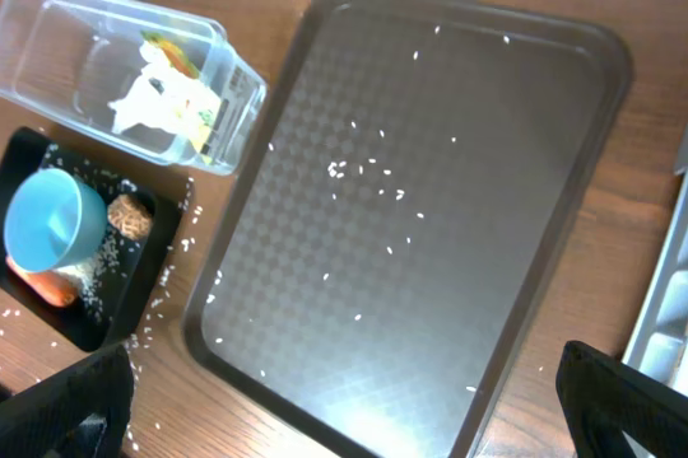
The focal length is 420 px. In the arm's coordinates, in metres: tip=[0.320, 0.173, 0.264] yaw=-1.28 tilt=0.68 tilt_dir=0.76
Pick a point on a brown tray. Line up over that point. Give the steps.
Brown tray: at (466, 93)
Going straight down, the gripper lands at: (460, 319)
Gap right in the image ≈ 0.015 m
Gap up in the image ≈ 0.195 m
Image right, in the arm's axes = (cos(yaw), sin(yaw)) = (cos(-1.28), sin(-1.28)) = (0.287, -0.958)
Image up, in the arm's axes = (-sin(yaw), cos(yaw)) = (0.958, 0.287)
Move = gap right · image right + gap up · image up = 0.015 · (0.287, -0.958) + 0.195 · (0.958, 0.287) = (0.191, 0.042) m
Target = tip + move = (0.320, 0.173) + (0.191, 0.042) = (0.511, 0.215) m
Distance to move = √(0.191² + 0.042²) = 0.196 m
Already lined up (within 0.02 m)? 0.196 ≥ 0.02, so no
